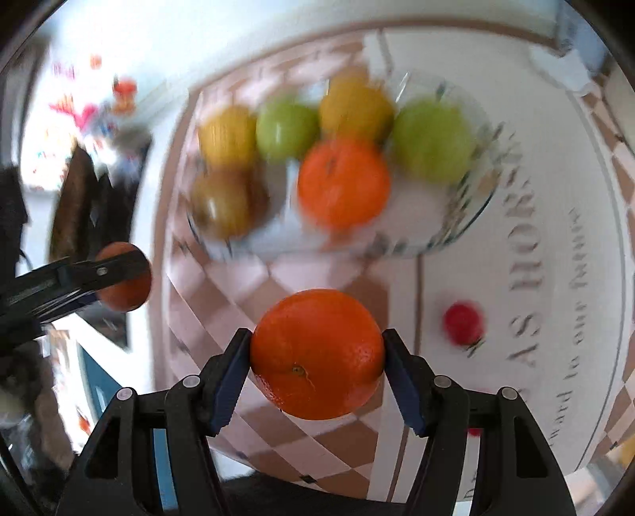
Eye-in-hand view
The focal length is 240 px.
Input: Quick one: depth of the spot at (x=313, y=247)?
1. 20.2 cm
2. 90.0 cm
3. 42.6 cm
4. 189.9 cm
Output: 1.
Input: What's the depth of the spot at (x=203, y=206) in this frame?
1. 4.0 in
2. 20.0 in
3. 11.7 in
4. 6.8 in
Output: 4.
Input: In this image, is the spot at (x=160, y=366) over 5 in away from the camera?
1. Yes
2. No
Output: 1.
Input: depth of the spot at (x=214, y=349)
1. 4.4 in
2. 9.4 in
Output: 2.
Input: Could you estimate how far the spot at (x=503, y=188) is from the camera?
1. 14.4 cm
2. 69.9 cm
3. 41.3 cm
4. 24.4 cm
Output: 1.
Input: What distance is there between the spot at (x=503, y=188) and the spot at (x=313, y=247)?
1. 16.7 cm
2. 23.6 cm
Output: 1.
